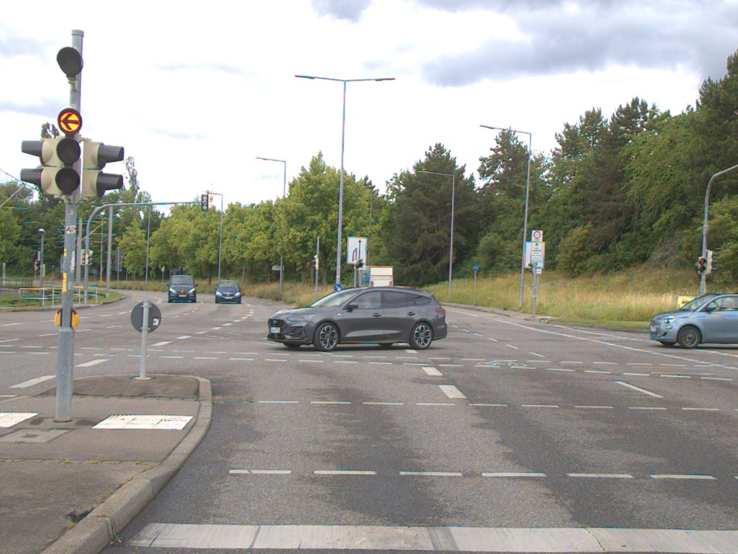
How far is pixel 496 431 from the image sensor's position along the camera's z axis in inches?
363

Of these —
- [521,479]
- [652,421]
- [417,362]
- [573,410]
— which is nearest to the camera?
[521,479]

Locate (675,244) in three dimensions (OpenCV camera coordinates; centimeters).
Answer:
(2286, -227, 6492)

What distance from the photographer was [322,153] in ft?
213

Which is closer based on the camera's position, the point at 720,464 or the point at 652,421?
the point at 720,464

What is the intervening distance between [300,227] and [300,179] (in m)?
3.80

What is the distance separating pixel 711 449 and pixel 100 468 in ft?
18.5

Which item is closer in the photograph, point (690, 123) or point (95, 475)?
point (95, 475)

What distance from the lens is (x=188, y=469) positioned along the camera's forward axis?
23.5 feet

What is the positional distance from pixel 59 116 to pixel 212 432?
10.9ft

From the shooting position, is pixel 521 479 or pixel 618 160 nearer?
pixel 521 479

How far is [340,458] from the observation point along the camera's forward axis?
7.68 m

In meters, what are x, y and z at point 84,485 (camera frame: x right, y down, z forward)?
(-1.94, 1.36, 5.99)

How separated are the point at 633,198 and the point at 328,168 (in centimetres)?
2502

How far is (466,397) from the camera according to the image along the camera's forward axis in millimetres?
11954

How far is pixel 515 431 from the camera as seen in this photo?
940 cm

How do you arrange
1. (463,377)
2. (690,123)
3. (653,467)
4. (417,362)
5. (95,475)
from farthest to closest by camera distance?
1. (690,123)
2. (417,362)
3. (463,377)
4. (653,467)
5. (95,475)

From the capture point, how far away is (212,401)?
36.0 ft

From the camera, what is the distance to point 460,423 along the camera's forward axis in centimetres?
965

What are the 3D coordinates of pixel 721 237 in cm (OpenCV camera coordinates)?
(2150, -230, 5312)

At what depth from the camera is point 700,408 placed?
1117 cm

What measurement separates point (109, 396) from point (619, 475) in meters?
6.77

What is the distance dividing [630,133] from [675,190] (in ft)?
29.8
